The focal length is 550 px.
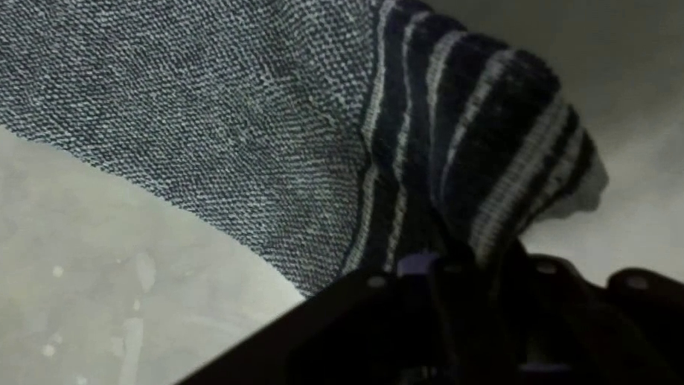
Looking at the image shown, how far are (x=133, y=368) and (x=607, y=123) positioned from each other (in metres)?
0.33

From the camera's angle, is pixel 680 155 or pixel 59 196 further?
pixel 59 196

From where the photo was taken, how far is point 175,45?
0.30 metres

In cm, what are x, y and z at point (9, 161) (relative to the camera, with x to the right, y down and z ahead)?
(-20.6, -2.0, 35.1)

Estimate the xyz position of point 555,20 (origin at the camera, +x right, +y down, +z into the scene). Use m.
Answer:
(0.120, -0.097, 0.299)

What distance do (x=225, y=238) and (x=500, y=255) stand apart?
8.98 inches

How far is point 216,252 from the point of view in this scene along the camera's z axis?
34.0 centimetres

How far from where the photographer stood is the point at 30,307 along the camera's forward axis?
0.36 meters

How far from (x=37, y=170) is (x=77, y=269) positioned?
66mm

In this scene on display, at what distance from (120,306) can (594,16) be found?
33.2 cm

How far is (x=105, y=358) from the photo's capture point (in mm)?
358

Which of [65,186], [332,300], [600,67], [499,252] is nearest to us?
[332,300]

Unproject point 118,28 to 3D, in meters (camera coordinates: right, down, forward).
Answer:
(-0.124, -0.091, 0.310)

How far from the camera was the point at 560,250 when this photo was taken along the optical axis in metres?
0.31

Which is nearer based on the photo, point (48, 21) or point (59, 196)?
point (48, 21)

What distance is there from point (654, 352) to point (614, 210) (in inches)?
9.65

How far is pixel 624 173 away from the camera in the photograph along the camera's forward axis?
304 mm

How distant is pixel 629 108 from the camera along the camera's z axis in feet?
0.98

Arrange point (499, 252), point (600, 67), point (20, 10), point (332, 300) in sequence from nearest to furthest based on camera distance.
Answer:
point (332, 300), point (499, 252), point (600, 67), point (20, 10)

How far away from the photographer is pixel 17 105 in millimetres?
329

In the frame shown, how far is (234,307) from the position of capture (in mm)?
343

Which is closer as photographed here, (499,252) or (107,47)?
(499,252)

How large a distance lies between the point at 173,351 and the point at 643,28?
0.34m
